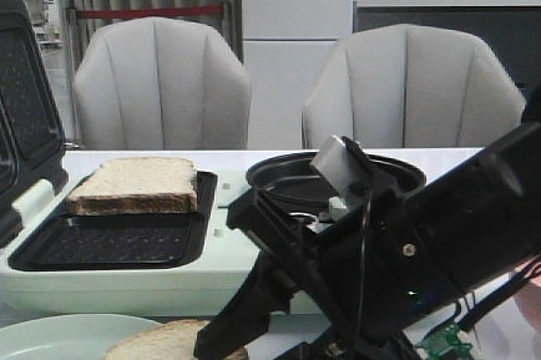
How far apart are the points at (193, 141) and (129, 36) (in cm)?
34.7
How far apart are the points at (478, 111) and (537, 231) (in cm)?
116.9
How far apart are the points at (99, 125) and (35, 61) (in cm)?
111.5
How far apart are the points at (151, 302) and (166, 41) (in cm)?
155.9
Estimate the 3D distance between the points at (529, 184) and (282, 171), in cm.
38.1
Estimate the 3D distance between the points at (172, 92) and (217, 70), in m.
0.15
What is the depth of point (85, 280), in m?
0.42
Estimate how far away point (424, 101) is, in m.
1.40
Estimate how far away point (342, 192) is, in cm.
36.6
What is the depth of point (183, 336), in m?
0.39
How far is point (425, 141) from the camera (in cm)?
139.7
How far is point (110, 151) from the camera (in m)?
1.71
